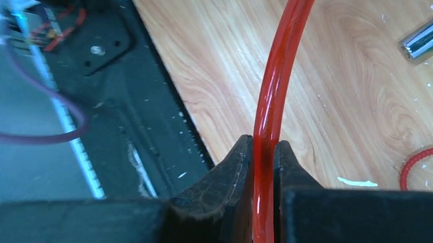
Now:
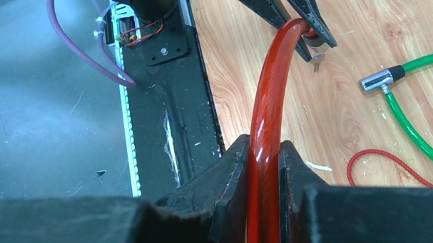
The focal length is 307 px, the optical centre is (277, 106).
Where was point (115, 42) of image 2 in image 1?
[31, 47]
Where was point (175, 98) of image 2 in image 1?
[135, 116]
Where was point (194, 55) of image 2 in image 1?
[142, 46]
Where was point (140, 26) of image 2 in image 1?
[55, 16]
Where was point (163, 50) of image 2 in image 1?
[95, 49]
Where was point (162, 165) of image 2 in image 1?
hidden
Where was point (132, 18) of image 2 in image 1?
[42, 6]
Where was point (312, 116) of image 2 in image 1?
[333, 109]
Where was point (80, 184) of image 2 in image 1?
out of view
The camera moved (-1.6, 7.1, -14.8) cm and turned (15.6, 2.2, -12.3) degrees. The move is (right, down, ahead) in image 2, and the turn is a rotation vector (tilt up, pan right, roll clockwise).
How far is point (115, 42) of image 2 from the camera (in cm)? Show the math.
In image 1: (31, 47)
Lens distortion: small
Without the rotation = (31, 47) rotated by (-15.6, -2.2, 12.3) degrees = (30, 78)
Shift in x = 30 - 115 = -85 px
Pixels from centre = 30 - 277 = -247 px
Depth = (focal length * move right - pixels from centre * move ahead) / shift = (307 * (-1.6) - (-247) * (-14.8)) / (-85) = (-491.2 - 3655.6) / (-85) = -4146.8 / (-85) = 48.8 cm
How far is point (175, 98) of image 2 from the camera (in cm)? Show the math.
In image 1: (135, 116)
Lens distortion: small
Without the rotation = (135, 116) rotated by (-15.6, -2.2, 12.3) degrees = (107, 169)
Shift in y = 169 - 98 = 71 px
Pixels from centre = 169 - 106 = 63 px
Depth = (focal length * move down - pixels from centre * move ahead) / shift = (307 * 7.1 - 63 * (-14.8)) / 71 = (2179.7 - (-932.4)) / 71 = 3112.1 / 71 = 43.8 cm
